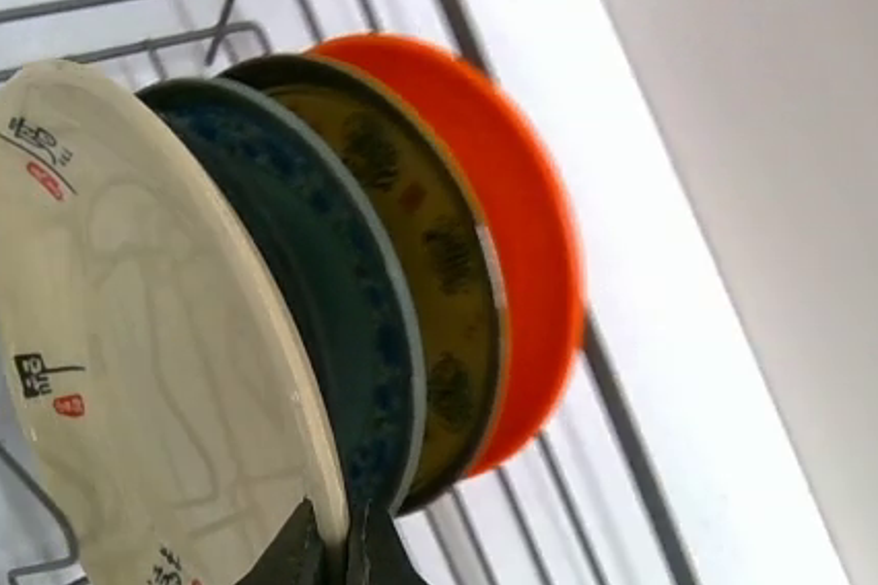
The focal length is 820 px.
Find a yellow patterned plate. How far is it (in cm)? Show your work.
Position in the image: (431, 264)
Edges: (314, 51), (479, 451)
Size in pixels = sqrt((479 - 314)^2 + (451 - 51)^2) = 433 px
True size: about 12.1 cm
Distance = focal length * true size / size in pixels = 820 * 12.1 / 433 = 22.9 cm
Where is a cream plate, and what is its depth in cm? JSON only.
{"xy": [143, 367], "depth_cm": 20.1}
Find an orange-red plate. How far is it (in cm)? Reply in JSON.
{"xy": [524, 223], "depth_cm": 23.0}
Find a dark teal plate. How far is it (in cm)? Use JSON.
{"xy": [328, 305], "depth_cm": 20.8}
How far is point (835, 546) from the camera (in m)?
0.489
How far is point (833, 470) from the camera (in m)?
0.466
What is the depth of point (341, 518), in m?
0.129
